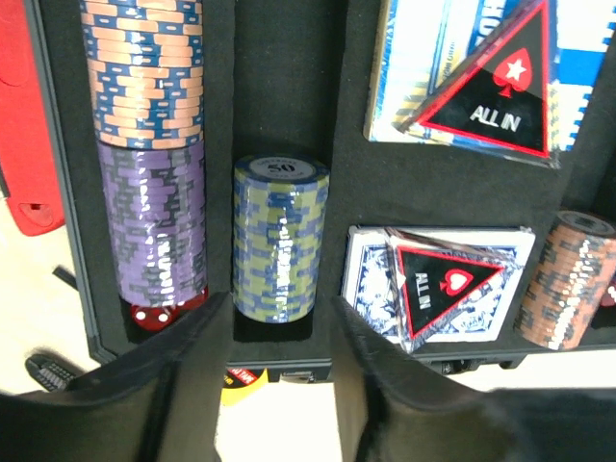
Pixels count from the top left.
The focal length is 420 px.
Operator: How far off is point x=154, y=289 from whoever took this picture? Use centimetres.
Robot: 17.0
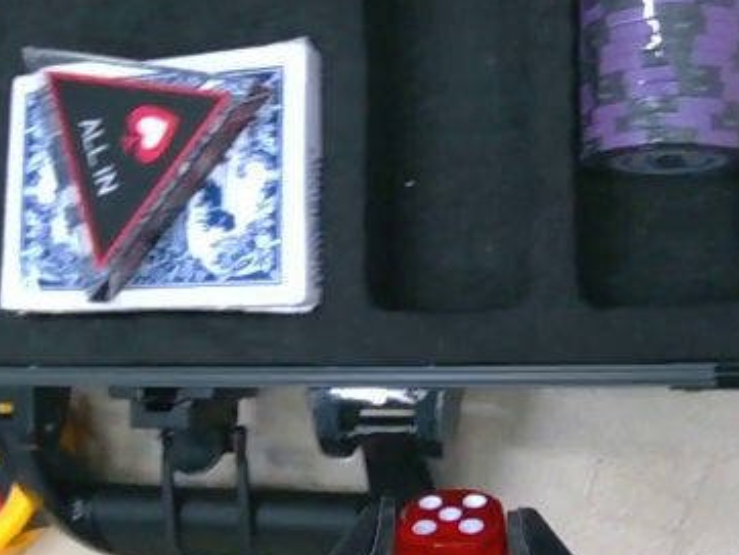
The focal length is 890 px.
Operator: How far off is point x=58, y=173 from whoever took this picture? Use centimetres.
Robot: 24.0
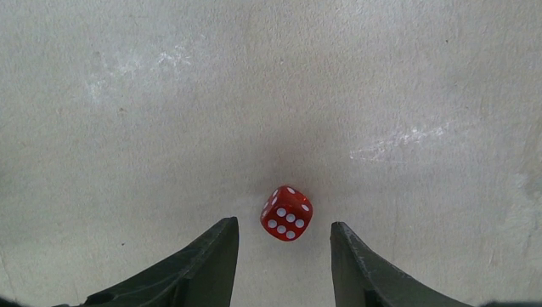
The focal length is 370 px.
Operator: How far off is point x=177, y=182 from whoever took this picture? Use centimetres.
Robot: 17.0
